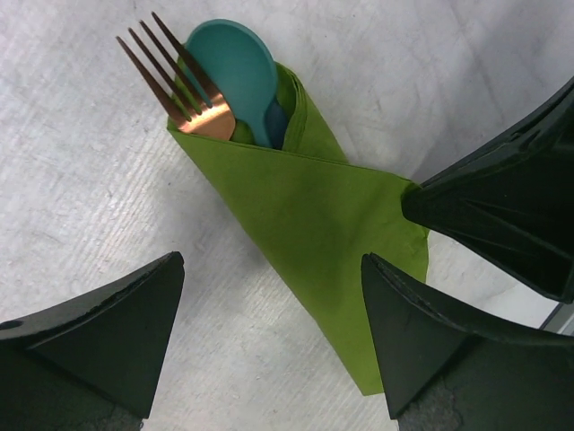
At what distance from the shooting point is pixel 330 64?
0.18m

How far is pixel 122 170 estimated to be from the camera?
172 mm

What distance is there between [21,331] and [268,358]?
15.6 centimetres

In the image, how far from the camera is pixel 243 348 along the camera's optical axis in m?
0.20

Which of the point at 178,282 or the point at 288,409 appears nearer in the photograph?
the point at 178,282

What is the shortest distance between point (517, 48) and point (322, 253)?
15.6 centimetres

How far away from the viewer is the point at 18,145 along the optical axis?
0.532 feet

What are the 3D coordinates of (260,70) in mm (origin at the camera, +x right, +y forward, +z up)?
(-11, 152, 64)

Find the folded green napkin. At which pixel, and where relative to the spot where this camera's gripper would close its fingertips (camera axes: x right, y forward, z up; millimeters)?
(305, 225), offset (15, 28, 14)

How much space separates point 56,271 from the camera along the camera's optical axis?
6.95 inches

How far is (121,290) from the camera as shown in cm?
10.0

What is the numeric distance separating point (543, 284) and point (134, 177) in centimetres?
18.6

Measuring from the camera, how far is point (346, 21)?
17.4 cm

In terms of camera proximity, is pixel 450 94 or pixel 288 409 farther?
pixel 288 409

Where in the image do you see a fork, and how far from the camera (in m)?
[193,102], 0.163 m

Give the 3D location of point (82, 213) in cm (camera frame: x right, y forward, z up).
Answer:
(-10.0, 17.3, 0.3)

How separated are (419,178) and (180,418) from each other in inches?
7.72

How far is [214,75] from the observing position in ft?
0.52
